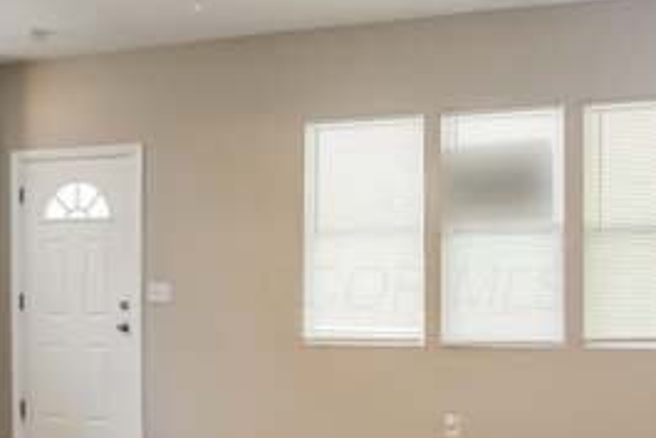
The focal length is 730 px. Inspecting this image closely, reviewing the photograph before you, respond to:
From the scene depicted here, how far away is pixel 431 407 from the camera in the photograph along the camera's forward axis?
4.16 meters

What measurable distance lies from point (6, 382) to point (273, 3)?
10.7ft

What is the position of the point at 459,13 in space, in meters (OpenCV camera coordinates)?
(0.78, -1.19, 4.32)

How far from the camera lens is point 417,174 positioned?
437cm

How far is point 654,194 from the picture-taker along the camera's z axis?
12.7ft

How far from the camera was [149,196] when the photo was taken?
505 centimetres

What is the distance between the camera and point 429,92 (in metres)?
4.35

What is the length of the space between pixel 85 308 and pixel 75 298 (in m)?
0.11

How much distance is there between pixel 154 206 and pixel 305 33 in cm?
151

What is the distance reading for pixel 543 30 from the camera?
413 centimetres

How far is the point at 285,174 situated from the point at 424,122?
93 cm

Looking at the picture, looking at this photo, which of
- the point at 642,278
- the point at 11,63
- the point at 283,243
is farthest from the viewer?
the point at 11,63

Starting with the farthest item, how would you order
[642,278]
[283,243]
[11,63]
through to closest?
[11,63] → [283,243] → [642,278]

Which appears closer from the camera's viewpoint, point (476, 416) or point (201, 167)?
point (476, 416)

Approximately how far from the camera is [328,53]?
4633 millimetres

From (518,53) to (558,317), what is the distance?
1529 millimetres

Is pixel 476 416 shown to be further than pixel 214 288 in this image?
No

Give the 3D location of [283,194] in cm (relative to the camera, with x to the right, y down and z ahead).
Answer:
(-26, -14, 466)

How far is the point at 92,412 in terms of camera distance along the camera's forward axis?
5109 mm

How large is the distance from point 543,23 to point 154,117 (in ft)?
8.46

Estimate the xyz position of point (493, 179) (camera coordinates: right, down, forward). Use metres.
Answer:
(0.98, -0.22, 4.21)

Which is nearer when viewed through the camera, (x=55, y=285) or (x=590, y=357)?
(x=590, y=357)

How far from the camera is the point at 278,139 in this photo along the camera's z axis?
4.72 meters
